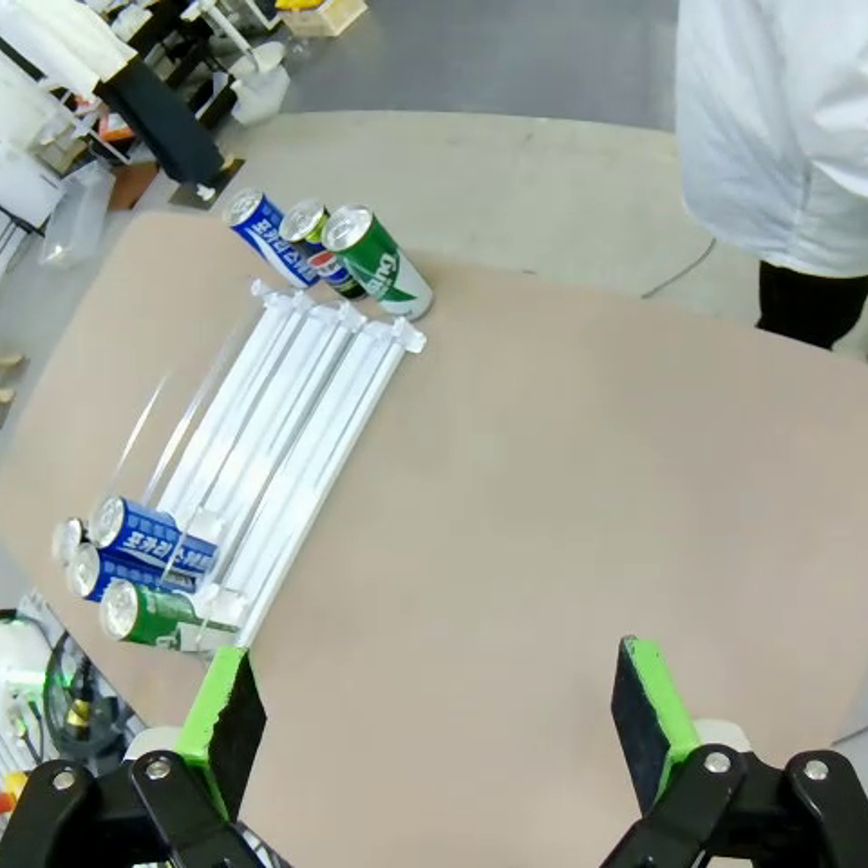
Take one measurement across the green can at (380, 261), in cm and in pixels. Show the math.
Real size ≈ 4.6 cm
Endpoints: (360, 281), (397, 246)
Size in the image = √((397 - 360)² + (281 - 246)²) = 51 px
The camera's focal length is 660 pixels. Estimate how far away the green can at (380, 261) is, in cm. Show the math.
Depth = focal length · real size / size in the image = 660 · 4.6 / 51 = 59.5 cm
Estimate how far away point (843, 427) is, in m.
0.448
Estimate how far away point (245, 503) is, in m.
0.655
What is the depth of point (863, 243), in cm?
61.3
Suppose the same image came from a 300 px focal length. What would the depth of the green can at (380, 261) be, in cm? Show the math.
Depth = focal length · real size / size in the image = 300 · 4.6 / 51 = 27.1 cm
